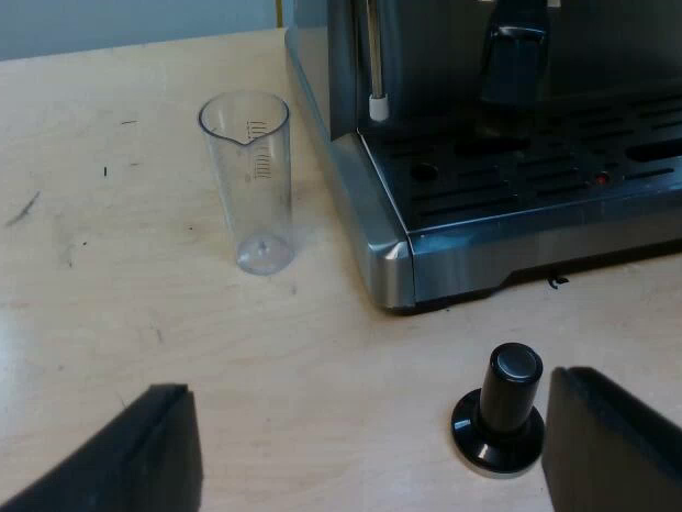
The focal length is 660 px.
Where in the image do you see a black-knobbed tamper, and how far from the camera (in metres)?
[503, 411], 0.322 metres

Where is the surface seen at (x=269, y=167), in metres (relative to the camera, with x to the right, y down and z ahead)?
(-0.041, -0.050, 0.382)

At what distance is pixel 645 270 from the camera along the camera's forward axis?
448 millimetres

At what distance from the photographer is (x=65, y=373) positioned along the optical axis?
391mm

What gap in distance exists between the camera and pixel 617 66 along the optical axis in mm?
486

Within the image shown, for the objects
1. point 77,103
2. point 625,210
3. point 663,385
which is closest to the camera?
point 663,385

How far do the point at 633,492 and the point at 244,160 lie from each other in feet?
1.019

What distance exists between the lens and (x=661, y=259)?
1.491 feet

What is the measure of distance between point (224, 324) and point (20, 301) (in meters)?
0.134

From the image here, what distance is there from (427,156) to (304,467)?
217 millimetres

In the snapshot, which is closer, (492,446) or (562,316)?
(492,446)

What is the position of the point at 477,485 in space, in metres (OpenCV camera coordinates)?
(0.070, 0.117, 0.339)

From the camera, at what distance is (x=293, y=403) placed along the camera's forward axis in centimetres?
37.4

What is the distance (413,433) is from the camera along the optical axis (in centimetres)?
36.0

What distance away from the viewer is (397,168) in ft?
1.433

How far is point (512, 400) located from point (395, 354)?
9.8cm

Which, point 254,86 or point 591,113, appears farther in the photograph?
point 254,86

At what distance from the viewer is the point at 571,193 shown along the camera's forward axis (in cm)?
41.7

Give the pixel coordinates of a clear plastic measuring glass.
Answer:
(249,182)
